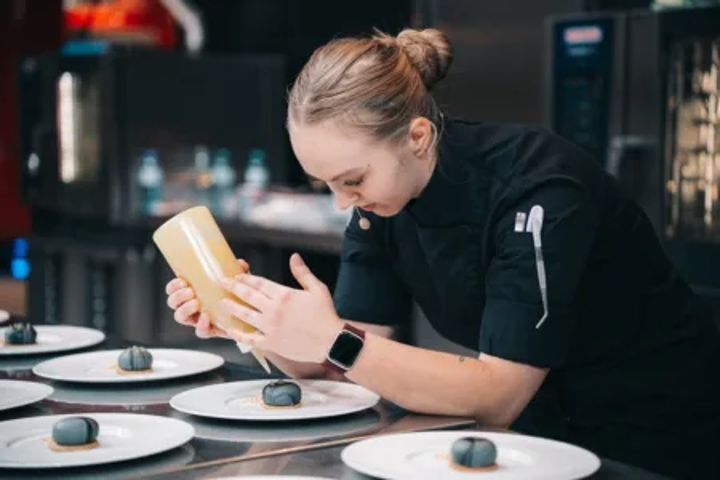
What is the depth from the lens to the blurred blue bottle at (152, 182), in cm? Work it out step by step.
Edge pixels: (143, 153), (153, 212)
Real size across the line of sight ≈ 25.6 cm
Size in pixels = √((153 − 143)² + (212 − 153)²) = 60 px
Focal length ≈ 1180 px
Depth = focal length × real size / size in pixels = 1180 × 25.6 / 60 = 503.5 cm
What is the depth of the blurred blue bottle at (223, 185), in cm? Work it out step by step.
Edge pixels: (223, 148), (223, 215)
Real size across the line of sight ≈ 30.0 cm
Size in pixels = 215 − 148 = 67 px
Depth = focal length × real size / size in pixels = 1180 × 30.0 / 67 = 528.4 cm
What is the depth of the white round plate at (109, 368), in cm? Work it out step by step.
Edge pixels: (31, 369), (224, 363)
Real size across the line of sight ≈ 30.5 cm
Size in pixels = √((224 − 31)² + (369 − 363)²) = 193 px
Depth = focal length × real size / size in pixels = 1180 × 30.5 / 193 = 186.5 cm
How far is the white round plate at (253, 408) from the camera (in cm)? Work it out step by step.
Edge pixels: (169, 400), (380, 399)
Real size across the line of sight ≈ 29.1 cm
Size in pixels = √((380 − 169)² + (400 − 399)²) = 211 px
Depth = focal length × real size / size in pixels = 1180 × 29.1 / 211 = 162.7 cm
